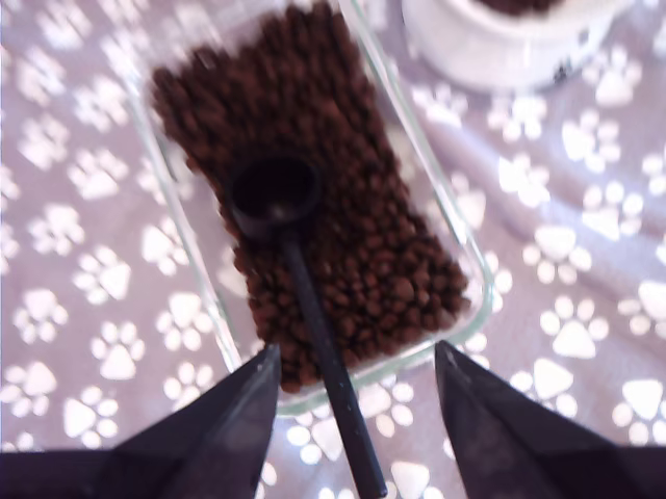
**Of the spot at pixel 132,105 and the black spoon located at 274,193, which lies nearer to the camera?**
the black spoon located at 274,193

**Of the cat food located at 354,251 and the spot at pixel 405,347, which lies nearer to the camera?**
the spot at pixel 405,347

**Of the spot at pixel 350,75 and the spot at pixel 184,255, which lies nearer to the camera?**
the spot at pixel 350,75

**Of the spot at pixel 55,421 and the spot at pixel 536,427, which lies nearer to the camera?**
the spot at pixel 536,427

